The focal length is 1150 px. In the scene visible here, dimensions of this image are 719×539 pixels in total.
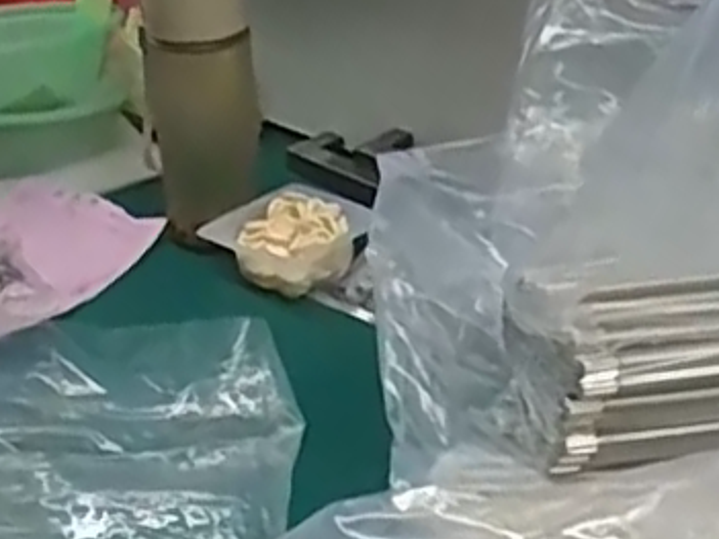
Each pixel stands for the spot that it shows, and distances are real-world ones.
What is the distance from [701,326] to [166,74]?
16.22 inches

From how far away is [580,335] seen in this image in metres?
0.455

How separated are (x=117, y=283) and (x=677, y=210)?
14.15 inches

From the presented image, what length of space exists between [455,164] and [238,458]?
0.626ft

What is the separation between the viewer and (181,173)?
77.3cm

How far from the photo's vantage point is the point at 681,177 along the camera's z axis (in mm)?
587

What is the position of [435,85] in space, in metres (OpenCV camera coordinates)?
(0.067, -0.164, 1.023)

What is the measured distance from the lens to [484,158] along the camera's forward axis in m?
0.611

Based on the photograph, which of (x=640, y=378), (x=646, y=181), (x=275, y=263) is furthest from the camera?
(x=275, y=263)

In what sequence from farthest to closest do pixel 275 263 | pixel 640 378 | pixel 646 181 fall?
pixel 275 263 → pixel 646 181 → pixel 640 378

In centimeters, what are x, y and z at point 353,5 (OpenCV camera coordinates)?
(-0.6, -26.3, 114.0)

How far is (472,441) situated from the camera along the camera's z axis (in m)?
0.499

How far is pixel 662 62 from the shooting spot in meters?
0.580

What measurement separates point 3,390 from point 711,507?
1.386ft

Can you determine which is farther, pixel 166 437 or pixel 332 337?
pixel 332 337

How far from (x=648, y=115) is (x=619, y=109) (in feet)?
0.049

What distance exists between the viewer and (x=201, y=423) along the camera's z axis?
0.604 metres

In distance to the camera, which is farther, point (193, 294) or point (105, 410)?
point (193, 294)

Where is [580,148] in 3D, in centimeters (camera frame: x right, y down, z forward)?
(11.4, -6.3, 60.2)

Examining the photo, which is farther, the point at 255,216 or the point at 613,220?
the point at 255,216

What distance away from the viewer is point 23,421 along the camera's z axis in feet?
2.040

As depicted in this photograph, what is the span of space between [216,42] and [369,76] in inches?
12.64

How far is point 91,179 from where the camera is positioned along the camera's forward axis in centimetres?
85.3
